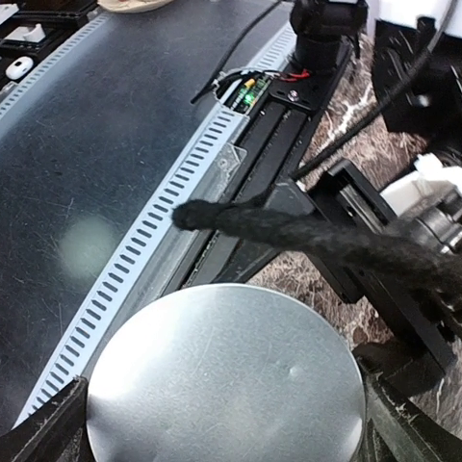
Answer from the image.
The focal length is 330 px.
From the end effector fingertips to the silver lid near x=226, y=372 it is 15 mm.
